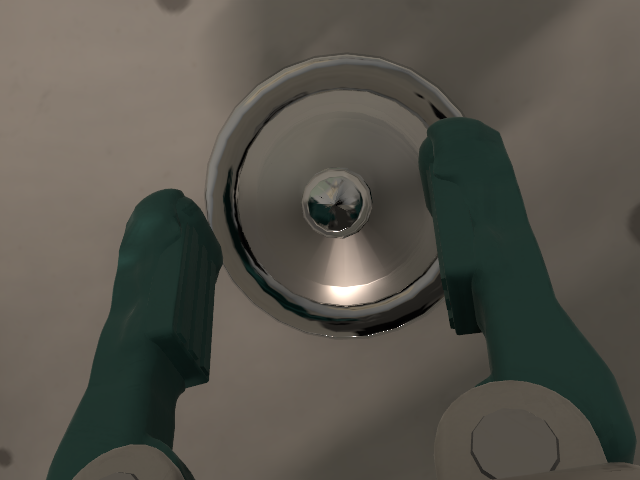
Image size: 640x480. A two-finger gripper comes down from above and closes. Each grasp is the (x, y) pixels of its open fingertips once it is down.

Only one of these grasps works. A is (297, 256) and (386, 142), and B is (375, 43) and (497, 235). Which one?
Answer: A

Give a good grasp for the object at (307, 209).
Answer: [[313, 136], [367, 265]]

